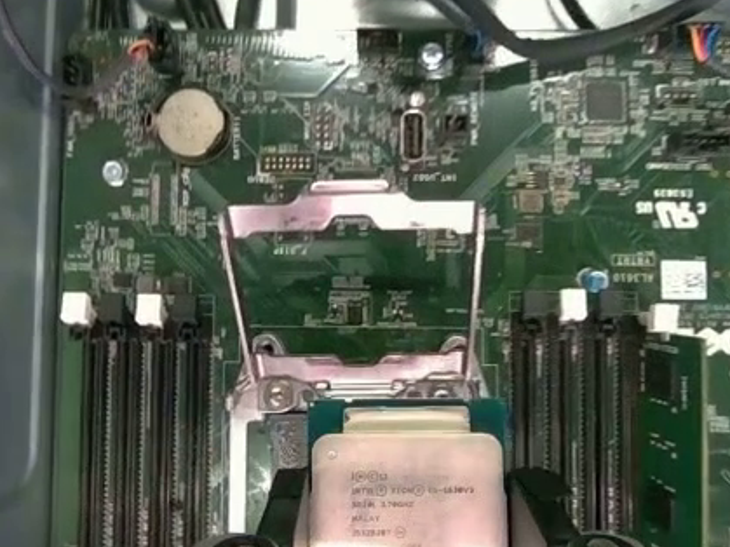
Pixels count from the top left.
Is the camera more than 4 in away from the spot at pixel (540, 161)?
Yes
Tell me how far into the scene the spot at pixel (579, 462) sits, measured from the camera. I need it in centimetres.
20
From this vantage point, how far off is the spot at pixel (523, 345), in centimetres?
20
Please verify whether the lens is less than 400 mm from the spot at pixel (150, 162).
Yes
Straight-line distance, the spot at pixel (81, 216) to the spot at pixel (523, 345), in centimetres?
14
